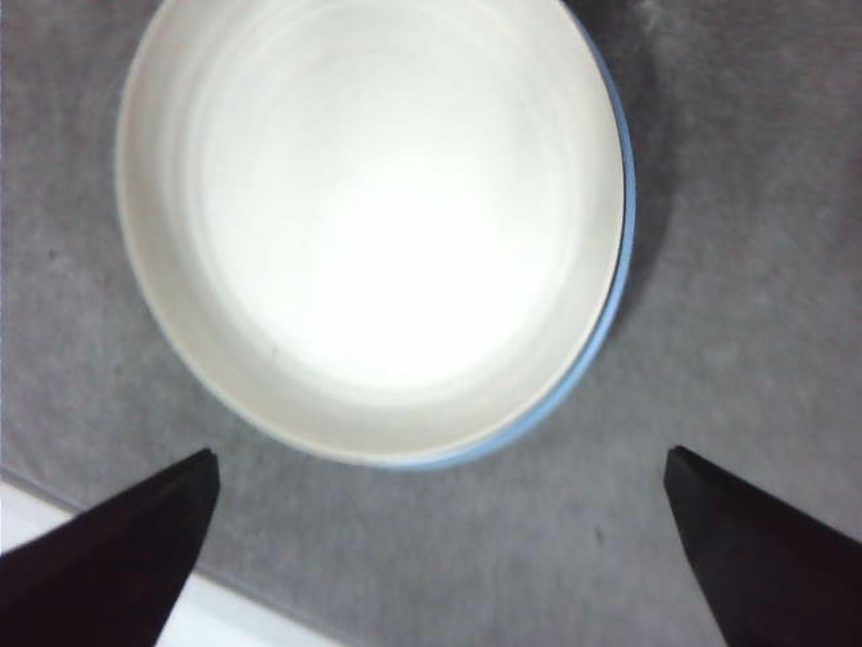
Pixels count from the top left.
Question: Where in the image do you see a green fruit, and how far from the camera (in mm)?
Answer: I can't spot any green fruit.

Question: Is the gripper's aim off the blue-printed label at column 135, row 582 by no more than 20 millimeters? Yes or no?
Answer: There isn't a blue-printed label in this view.

Question: Where in the image do you see the white plate, and how far from the camera (in mm)?
Answer: column 371, row 216, 258 millimeters

